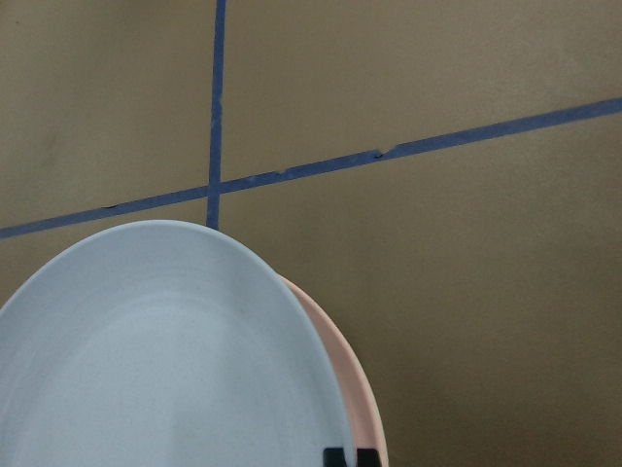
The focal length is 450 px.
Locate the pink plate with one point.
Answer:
(344,390)

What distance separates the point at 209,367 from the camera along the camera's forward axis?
20.0cm

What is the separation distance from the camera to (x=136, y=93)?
0.413 meters

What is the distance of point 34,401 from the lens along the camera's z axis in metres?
0.219

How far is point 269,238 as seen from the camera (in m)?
0.310

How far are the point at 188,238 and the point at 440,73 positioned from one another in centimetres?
21.3

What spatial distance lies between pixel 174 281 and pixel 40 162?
11.63 inches

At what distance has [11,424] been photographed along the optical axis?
0.712 ft

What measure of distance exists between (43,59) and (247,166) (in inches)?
12.32

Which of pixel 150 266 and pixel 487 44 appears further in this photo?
pixel 487 44

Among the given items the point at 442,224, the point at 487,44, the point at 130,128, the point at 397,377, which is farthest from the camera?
the point at 130,128

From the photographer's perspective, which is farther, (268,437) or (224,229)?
(224,229)

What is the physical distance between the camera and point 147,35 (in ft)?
1.445

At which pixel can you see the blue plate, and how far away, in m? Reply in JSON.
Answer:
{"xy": [165, 360], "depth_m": 0.207}

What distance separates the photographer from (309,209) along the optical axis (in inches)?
12.13

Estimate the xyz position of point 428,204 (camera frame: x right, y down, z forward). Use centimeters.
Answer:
(7.3, -1.7, 28.2)

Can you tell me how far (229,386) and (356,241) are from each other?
128 mm

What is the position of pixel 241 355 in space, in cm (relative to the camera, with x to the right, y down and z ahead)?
(-3.2, 5.5, 20.0)

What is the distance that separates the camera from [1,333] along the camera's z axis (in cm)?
21.6
